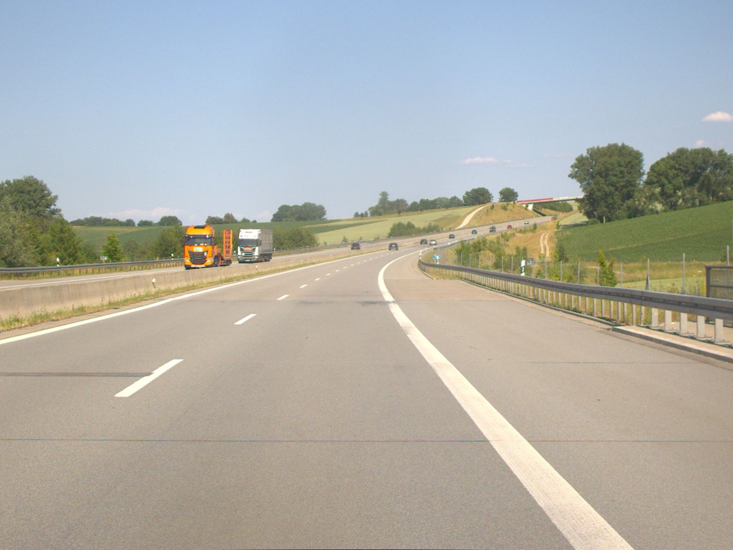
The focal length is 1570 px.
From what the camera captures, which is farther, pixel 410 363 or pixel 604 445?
pixel 410 363

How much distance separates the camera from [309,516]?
928cm

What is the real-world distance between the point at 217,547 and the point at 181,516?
105 cm

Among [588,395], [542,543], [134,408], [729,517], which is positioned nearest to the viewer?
[542,543]

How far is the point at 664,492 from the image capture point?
10.2 meters

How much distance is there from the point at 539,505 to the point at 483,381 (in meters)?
9.32

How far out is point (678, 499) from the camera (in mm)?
9865

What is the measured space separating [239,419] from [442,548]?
636 cm

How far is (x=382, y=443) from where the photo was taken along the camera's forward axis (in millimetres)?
12648

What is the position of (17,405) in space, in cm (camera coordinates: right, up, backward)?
(-349, -129, -1565)

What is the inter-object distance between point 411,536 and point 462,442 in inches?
165

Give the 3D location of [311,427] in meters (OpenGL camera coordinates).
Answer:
(-0.48, -1.34, -13.82)

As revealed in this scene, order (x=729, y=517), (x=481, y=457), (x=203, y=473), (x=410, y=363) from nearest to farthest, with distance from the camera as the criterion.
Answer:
(x=729, y=517), (x=203, y=473), (x=481, y=457), (x=410, y=363)

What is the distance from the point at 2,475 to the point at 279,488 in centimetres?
205

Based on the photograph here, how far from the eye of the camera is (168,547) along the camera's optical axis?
8.17m

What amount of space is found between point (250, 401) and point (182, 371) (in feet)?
13.3

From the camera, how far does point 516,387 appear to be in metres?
18.0

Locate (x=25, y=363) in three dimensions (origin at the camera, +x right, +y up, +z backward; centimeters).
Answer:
(-470, -121, -2162)

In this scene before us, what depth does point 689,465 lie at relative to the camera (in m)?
11.5

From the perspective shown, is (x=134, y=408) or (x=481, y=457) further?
(x=134, y=408)

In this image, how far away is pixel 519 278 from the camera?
62512 millimetres

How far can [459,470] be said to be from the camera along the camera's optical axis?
11142 mm

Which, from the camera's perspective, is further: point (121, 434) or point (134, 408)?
point (134, 408)
